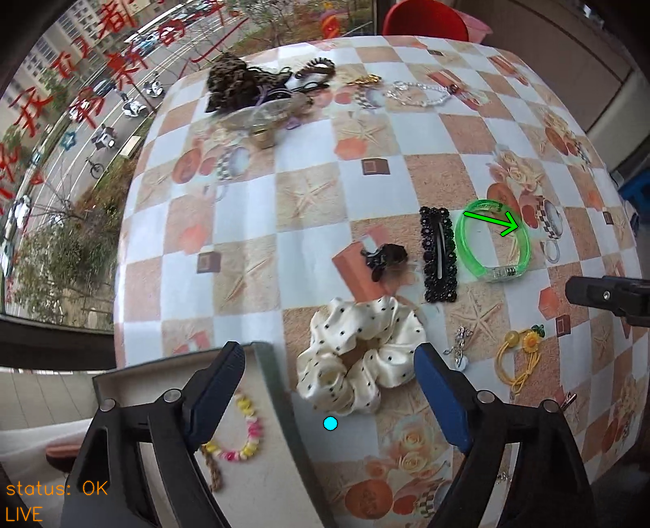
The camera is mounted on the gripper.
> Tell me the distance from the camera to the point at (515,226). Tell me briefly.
The camera is 18.5 cm from the point at (515,226).
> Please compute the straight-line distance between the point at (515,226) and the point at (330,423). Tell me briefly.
Roughly 24.1 cm in a straight line.
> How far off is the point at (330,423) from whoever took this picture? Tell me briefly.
It's roughly 17.4 cm from the lens.
